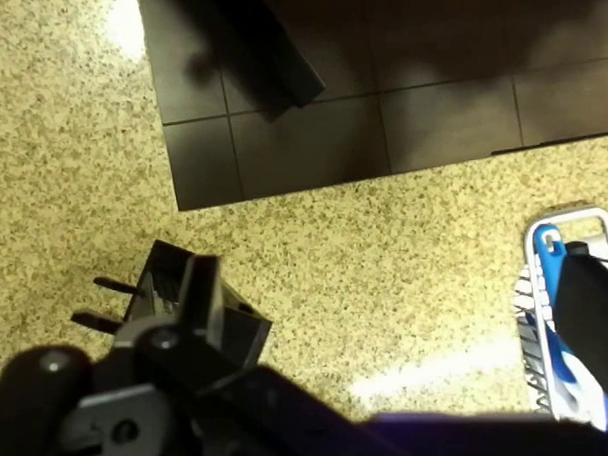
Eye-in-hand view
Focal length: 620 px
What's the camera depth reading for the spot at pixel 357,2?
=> Roughly 56.6 inches.
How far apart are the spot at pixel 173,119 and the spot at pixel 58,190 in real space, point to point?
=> Roughly 35.1 inches.
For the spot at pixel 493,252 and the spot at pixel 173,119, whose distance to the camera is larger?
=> The spot at pixel 173,119.
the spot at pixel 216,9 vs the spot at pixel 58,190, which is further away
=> The spot at pixel 216,9.
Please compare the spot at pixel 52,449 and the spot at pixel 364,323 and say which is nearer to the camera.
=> The spot at pixel 52,449.
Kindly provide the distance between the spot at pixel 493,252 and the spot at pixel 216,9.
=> Roughly 39.1 inches.
